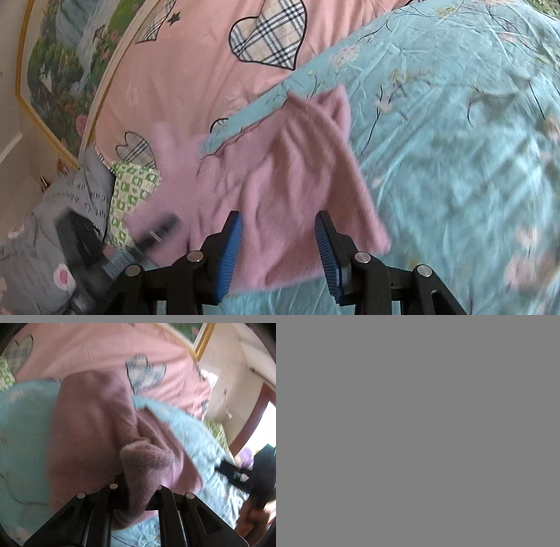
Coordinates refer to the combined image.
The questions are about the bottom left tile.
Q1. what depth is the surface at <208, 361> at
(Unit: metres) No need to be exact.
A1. around 0.61 metres

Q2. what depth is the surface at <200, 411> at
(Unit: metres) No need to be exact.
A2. around 0.66 metres

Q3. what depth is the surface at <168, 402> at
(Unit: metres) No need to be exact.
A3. around 0.54 metres

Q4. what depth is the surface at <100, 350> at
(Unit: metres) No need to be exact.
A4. around 0.25 metres

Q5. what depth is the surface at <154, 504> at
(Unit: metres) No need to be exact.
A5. around 0.07 metres

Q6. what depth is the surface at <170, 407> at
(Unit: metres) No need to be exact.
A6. around 0.53 metres

